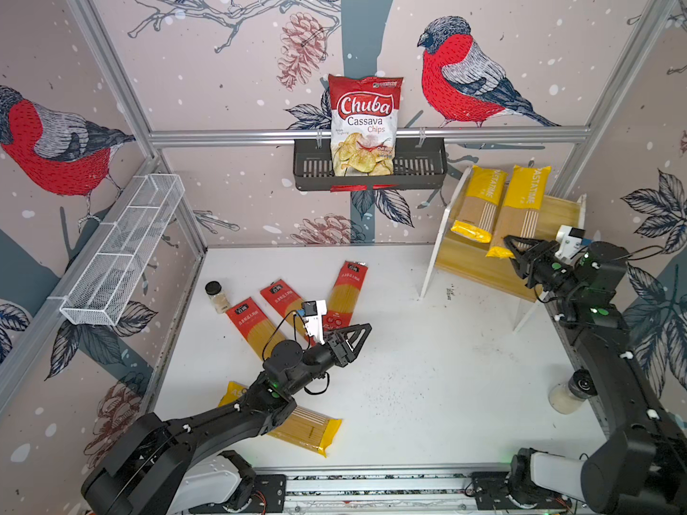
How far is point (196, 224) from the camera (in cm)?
120.7
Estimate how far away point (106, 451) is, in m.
0.793
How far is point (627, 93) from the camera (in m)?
0.849
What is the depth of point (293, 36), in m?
0.805
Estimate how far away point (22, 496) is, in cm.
59.6
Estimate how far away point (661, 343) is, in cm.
75.2
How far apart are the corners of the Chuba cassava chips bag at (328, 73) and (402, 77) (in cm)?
18.3
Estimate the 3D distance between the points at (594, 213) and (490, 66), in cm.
48.4
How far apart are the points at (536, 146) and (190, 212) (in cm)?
110.4
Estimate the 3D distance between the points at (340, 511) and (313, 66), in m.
1.023
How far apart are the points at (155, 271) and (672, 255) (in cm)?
126.3
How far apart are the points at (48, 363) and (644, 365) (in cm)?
125.8
